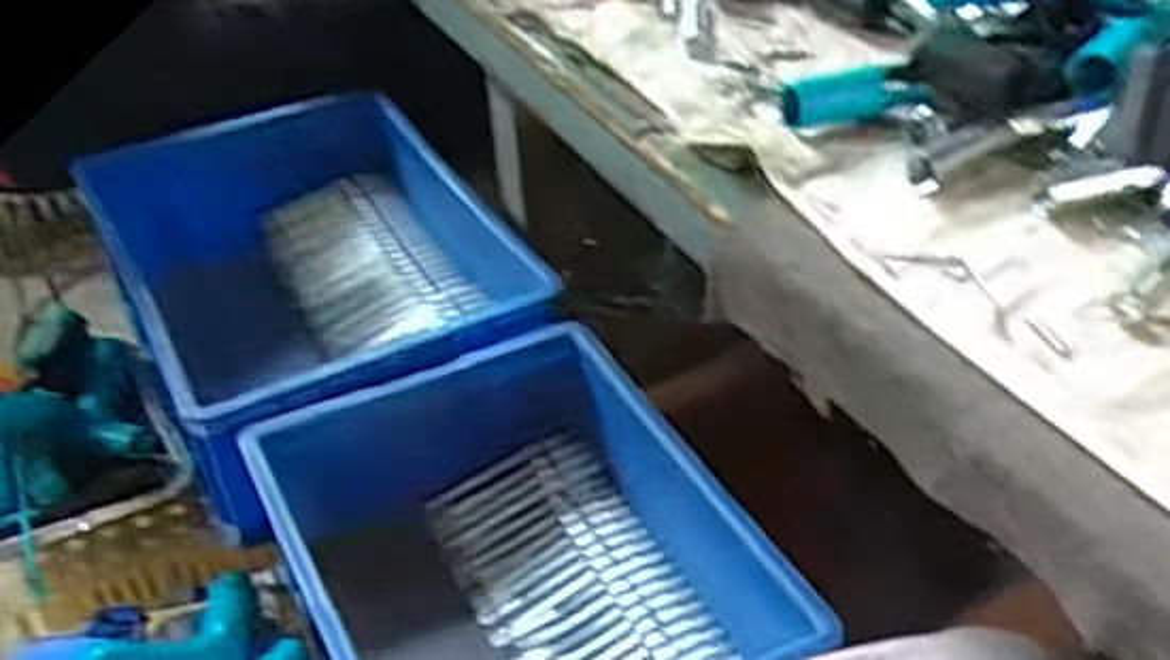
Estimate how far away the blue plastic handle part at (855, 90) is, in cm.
71.5
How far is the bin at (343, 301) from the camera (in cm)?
97.5
